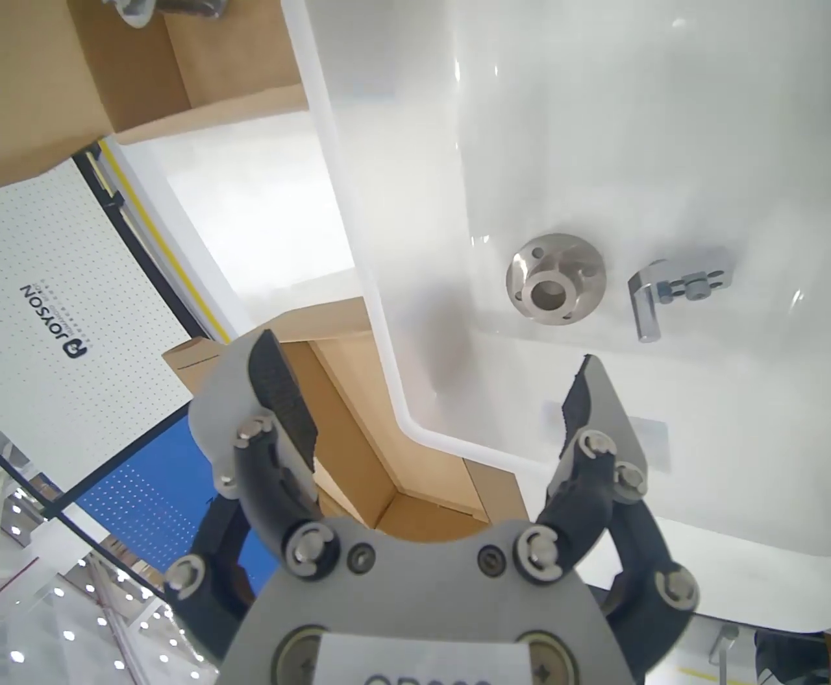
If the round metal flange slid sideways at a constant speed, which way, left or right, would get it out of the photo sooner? right
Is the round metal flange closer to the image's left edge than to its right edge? no
